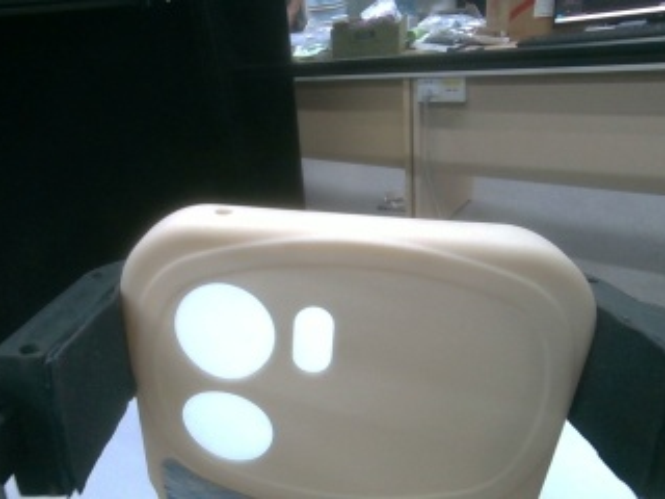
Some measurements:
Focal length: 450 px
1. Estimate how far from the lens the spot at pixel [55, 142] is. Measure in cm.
105.6 centimetres
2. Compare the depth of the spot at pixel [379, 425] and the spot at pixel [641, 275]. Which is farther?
the spot at pixel [641, 275]
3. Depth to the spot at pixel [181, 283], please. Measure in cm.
7.7 centimetres
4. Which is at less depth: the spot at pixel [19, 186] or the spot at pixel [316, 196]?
the spot at pixel [19, 186]
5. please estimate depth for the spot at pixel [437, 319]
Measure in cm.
7.6 centimetres
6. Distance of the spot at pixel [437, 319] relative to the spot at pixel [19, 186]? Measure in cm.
119.8 centimetres
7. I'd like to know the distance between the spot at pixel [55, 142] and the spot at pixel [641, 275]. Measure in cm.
186.3 centimetres
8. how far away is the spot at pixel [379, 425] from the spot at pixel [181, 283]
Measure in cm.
4.3 centimetres
